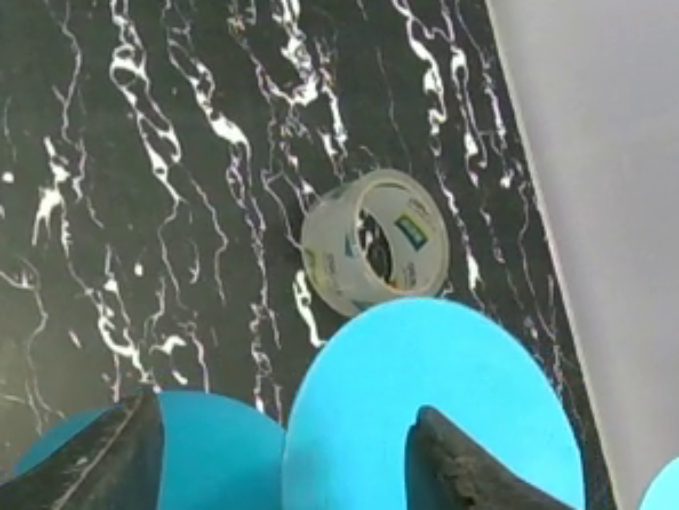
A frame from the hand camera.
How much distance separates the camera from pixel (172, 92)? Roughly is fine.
Somewhere near 57 cm.
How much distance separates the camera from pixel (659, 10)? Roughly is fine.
Somewhere near 76 cm.
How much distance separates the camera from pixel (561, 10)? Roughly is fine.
Somewhere near 83 cm.
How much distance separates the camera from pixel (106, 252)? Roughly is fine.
Somewhere near 51 cm.
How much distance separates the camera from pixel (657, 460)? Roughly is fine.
Somewhere near 79 cm.
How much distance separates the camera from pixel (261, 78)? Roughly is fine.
Somewhere near 62 cm.
